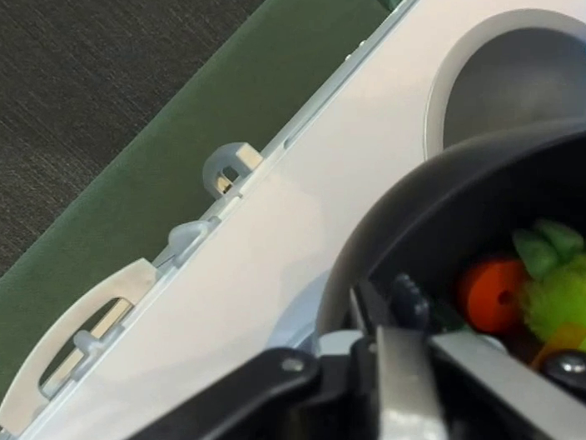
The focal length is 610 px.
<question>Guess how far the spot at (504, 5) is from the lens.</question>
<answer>13.6 in</answer>
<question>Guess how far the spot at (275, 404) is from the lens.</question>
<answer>4.1 in</answer>
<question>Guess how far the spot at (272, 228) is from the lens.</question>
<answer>11.3 in</answer>
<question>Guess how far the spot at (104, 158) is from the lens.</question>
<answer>42.8 in</answer>
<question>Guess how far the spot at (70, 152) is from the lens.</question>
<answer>42.1 in</answer>
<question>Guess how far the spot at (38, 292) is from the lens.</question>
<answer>25.2 in</answer>
